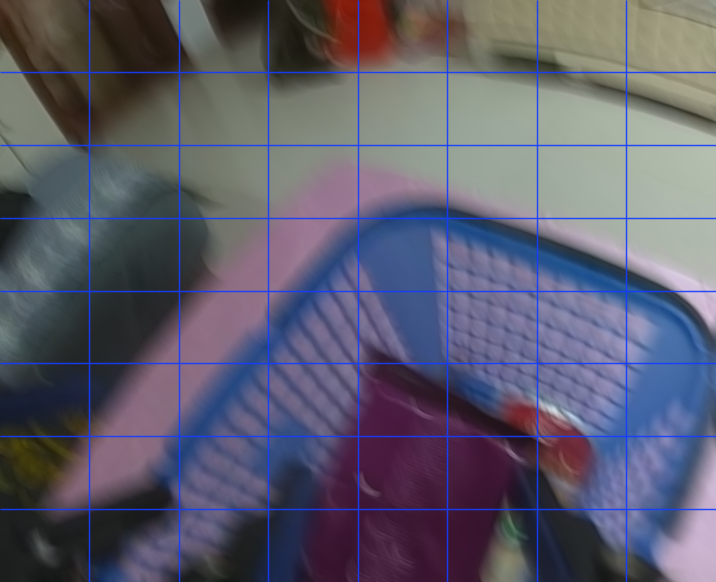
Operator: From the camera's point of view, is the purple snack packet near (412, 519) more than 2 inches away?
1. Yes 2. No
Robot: 1
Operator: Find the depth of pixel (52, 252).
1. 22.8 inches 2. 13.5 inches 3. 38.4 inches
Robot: 1
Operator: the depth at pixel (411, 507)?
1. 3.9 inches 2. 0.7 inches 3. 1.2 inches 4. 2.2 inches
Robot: 1
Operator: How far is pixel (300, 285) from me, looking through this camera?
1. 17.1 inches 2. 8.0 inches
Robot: 2
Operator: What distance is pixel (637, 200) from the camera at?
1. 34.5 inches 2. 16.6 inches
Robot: 1
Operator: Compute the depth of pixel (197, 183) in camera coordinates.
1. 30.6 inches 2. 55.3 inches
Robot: 2
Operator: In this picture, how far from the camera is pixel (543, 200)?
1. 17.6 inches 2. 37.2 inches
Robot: 2
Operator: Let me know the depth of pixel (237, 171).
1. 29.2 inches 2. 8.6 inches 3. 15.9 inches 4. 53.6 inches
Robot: 4
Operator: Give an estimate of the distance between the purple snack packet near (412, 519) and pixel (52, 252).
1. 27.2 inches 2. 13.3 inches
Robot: 1
